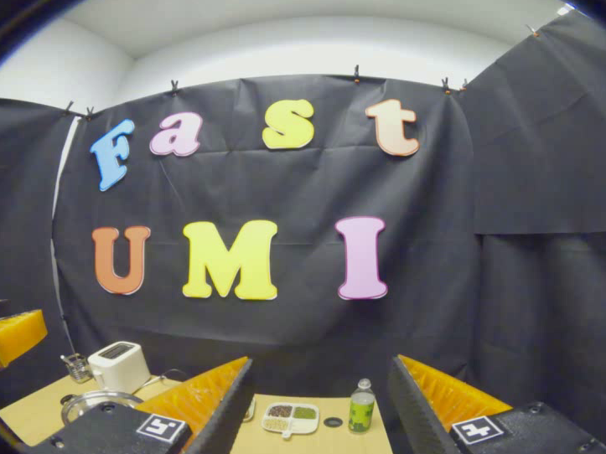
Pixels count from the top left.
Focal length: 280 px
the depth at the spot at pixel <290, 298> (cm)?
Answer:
Its depth is about 89 cm.
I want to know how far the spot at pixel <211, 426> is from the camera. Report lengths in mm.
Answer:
I'd estimate 71 mm.
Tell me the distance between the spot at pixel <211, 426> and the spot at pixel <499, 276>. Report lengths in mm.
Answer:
Somewhere around 948 mm.
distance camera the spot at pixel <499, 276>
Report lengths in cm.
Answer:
Looks like 71 cm.
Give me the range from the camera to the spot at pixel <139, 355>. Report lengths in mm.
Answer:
Roughly 741 mm.
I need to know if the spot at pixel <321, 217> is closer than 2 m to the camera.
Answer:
Yes
